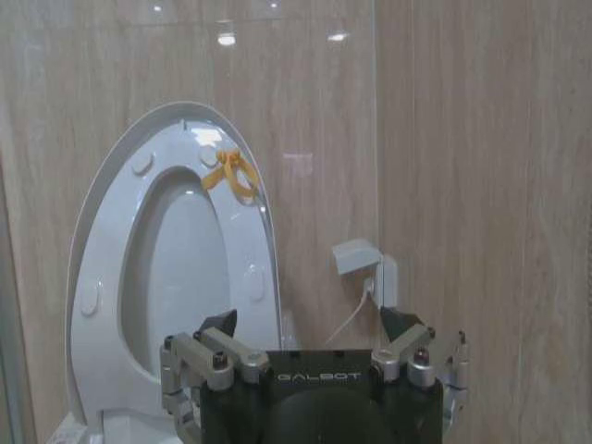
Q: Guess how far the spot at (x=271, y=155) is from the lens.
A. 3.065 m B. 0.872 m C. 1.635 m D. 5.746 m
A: B. 0.872 m
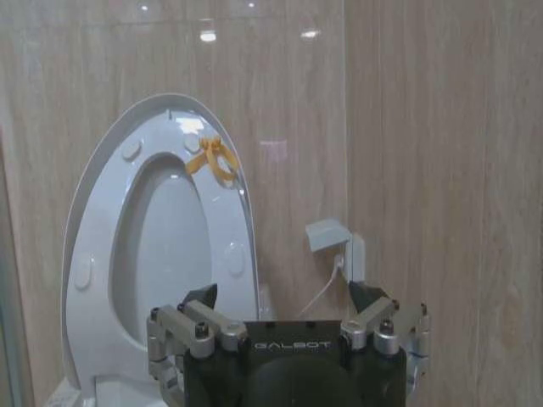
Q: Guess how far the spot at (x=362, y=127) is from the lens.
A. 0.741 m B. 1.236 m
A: A. 0.741 m
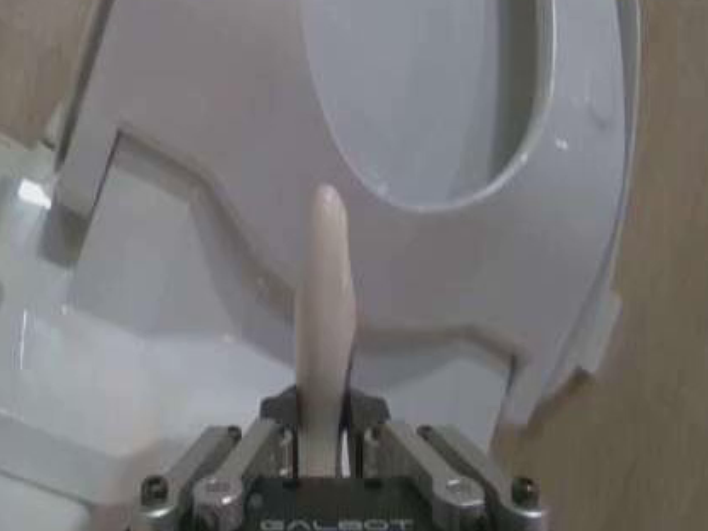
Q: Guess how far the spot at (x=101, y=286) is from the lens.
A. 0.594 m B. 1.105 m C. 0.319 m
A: C. 0.319 m
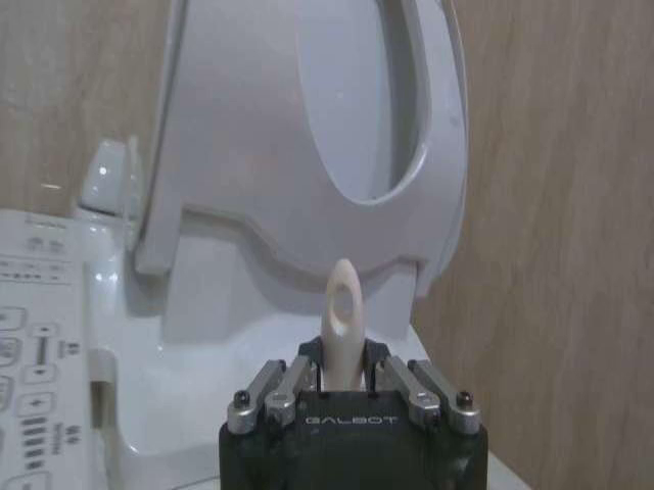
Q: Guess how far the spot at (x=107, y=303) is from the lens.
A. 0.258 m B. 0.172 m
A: A. 0.258 m
